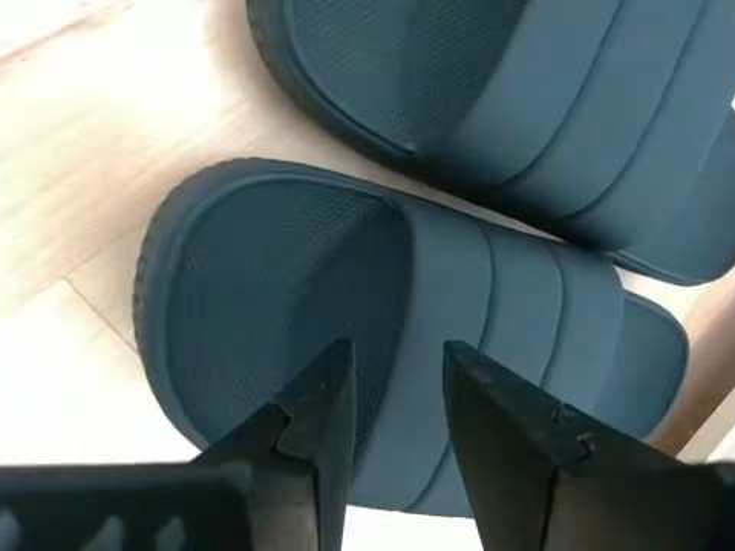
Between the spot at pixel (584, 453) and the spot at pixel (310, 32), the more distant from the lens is the spot at pixel (310, 32).
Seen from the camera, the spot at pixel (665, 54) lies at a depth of 125 mm.
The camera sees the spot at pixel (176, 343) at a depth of 109 mm.
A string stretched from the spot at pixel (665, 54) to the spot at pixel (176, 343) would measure 138 mm.
